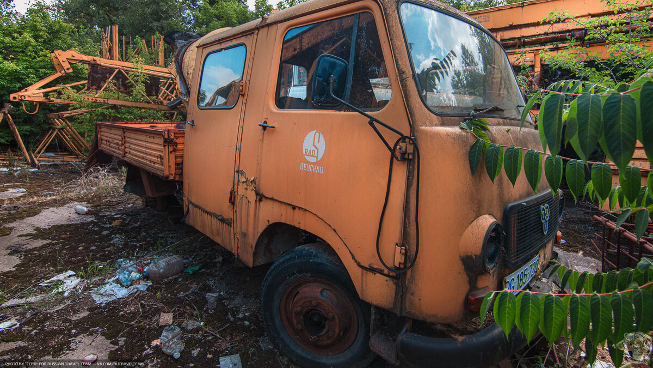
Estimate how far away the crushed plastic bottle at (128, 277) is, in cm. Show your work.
Edge pixels: (117, 280), (137, 268)
Actual size ~ 25.9 cm
Size in pixels = sqrt((137 - 117)**2 + (280 - 268)**2) = 23 px
Focal length ~ 340 px
Depth = focal length * actual size / size in pixels = 340 * 25.9 / 23 = 382.9 cm
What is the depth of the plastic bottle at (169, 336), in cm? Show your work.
Edge pixels: (159, 338), (181, 331)
Actual size ~ 18.6 cm
Size in pixels = sqrt((181 - 159)**2 + (338 - 331)**2) = 23 px
Depth = focal length * actual size / size in pixels = 340 * 18.6 / 23 = 275.0 cm
